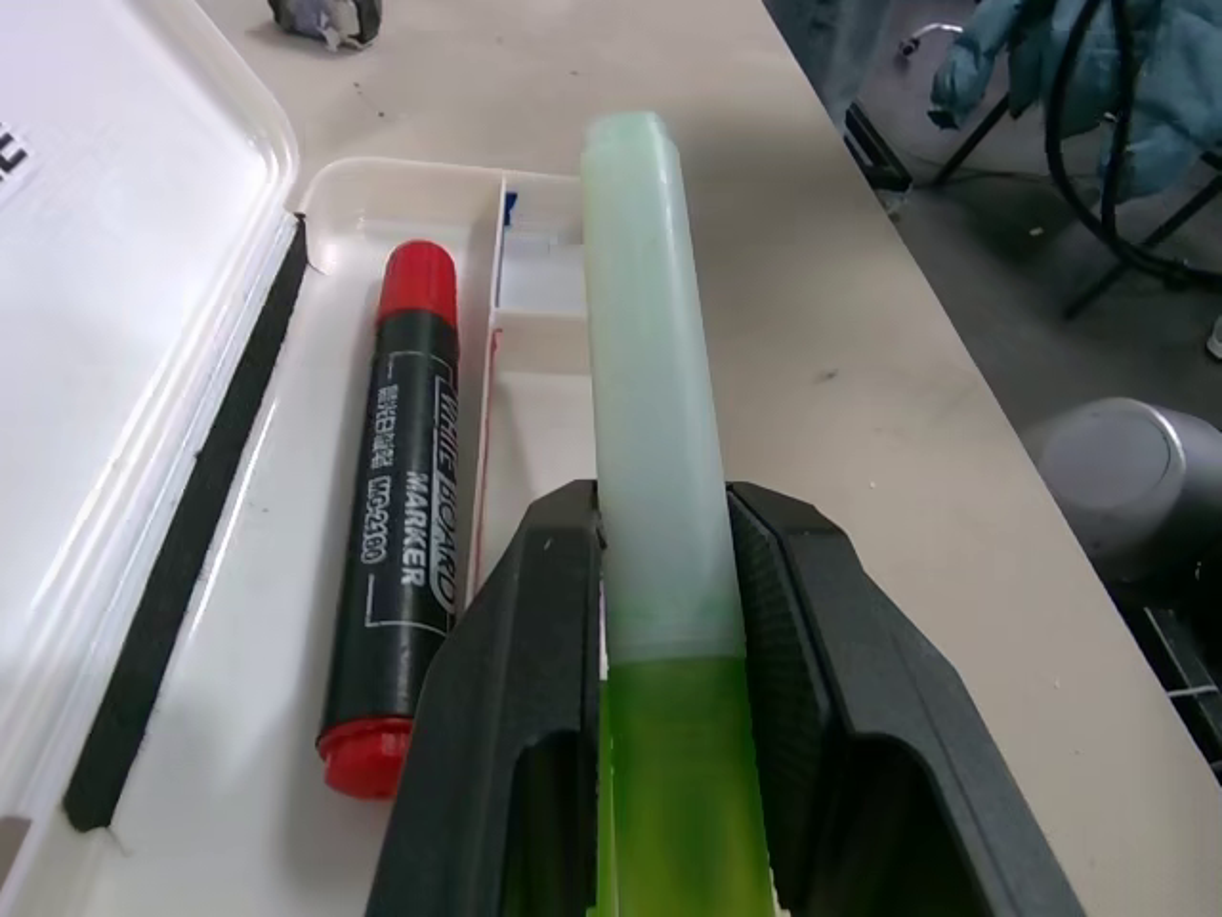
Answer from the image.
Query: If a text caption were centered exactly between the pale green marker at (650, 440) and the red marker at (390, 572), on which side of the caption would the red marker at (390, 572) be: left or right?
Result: left
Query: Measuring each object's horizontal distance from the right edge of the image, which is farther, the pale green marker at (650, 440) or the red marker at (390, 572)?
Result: the red marker
